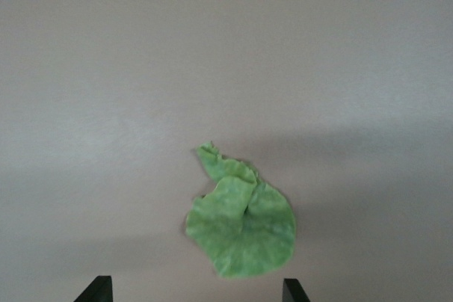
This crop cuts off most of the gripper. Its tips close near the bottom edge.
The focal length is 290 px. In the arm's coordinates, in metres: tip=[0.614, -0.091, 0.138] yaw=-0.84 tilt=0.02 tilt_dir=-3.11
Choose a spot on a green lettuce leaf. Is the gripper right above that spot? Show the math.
Green lettuce leaf: at (241, 223)
Spot straight below the gripper: (207, 229)
Gap right in the image ≈ 0.034 m
Gap up in the image ≈ 0.006 m
Image right, in the arm's axes = (cos(yaw), sin(yaw)) = (cos(-0.84), sin(-0.84)) = (0.667, -0.745)
Image up, in the arm's axes = (-sin(yaw), cos(yaw)) = (0.745, 0.667)
Move = gap right * image right + gap up * image up = 0.034 * (0.667, -0.745) + 0.006 * (0.745, 0.667) = (0.027, -0.021) m
Target = tip + move = (0.614, -0.091) + (0.027, -0.021) = (0.641, -0.112) m
Distance to move = sqrt(0.027^2 + (-0.021)^2) = 0.034 m
Lined up (within 0.02 m)? 0.034 >= 0.02, so no
